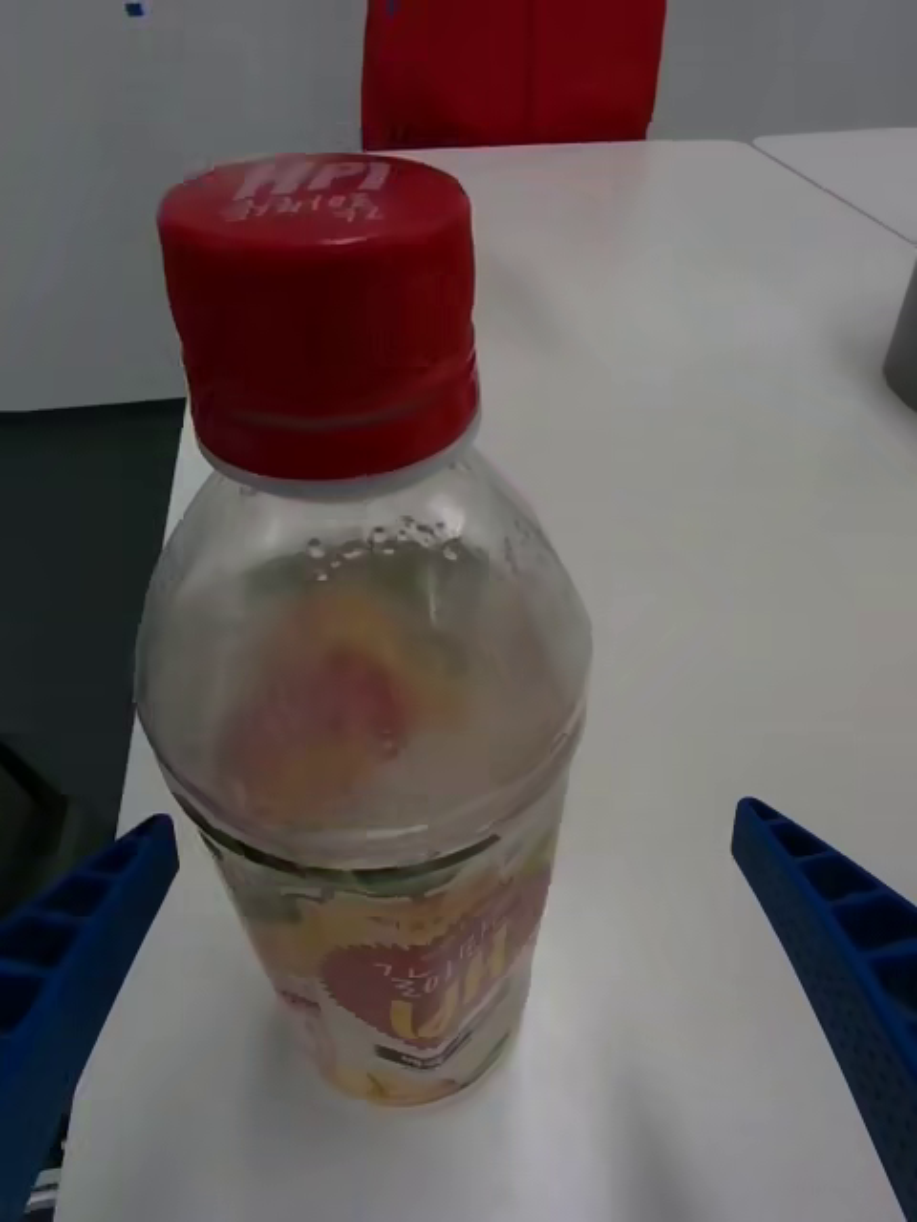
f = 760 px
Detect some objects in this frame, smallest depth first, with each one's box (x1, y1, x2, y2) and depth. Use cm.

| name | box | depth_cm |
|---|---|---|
| plastic bottle | [138, 157, 590, 1106] | 8.5 |
| red chair | [363, 0, 665, 149] | 86.0 |

